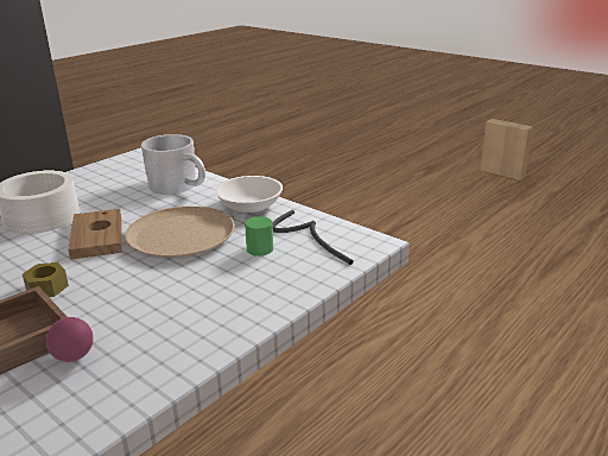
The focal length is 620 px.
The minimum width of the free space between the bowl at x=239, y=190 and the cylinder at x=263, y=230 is 6.3 centimeters.
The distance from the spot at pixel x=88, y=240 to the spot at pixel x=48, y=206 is 8.7 centimeters.
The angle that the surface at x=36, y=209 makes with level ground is 90°.
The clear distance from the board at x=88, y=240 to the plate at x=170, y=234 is 0.6 centimeters.
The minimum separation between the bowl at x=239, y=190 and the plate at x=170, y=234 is 1.1 centimeters.
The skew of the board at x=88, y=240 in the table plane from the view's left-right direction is 75°.
